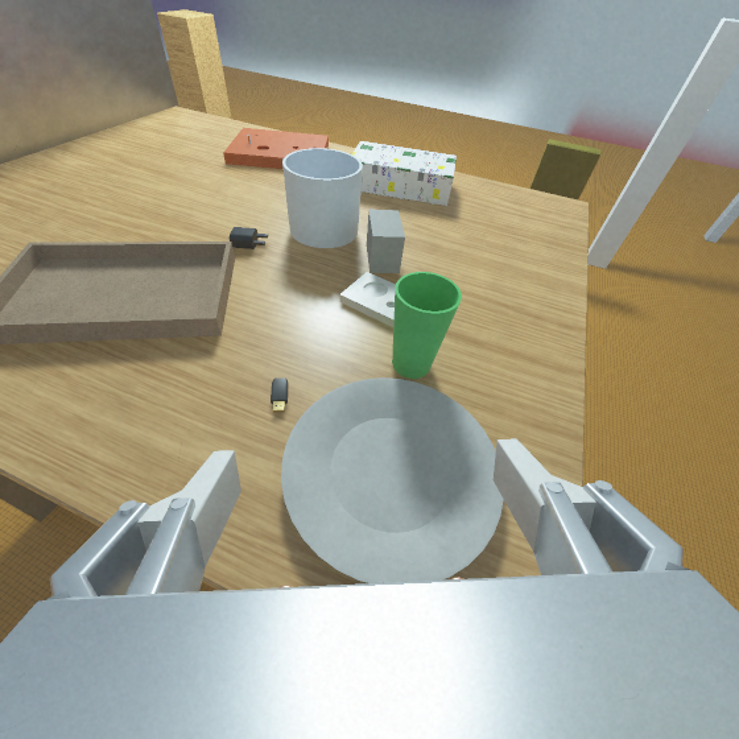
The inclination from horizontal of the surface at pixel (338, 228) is 88°.
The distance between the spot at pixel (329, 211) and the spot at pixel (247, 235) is 0.134m.
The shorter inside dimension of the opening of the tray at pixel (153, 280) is 0.159m.
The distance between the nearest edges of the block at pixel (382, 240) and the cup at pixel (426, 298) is 0.161m.
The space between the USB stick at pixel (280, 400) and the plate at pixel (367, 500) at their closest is 0.028m.
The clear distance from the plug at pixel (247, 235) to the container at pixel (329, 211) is 0.041m.
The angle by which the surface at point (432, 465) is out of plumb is 90°.
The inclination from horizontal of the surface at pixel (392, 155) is 0°.
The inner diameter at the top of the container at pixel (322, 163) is 0.114m.
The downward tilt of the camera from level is 49°.
